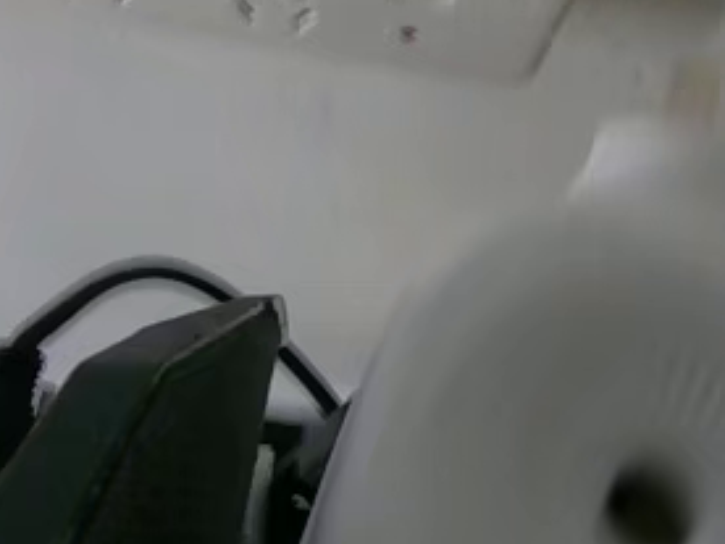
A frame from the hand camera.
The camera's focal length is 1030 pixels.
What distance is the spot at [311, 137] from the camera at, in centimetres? 39.0
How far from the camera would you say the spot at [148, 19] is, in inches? 10.4
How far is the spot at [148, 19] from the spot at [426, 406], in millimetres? 199
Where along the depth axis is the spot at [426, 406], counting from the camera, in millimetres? 89
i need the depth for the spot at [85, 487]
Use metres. 0.069
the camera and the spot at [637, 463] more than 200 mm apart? no
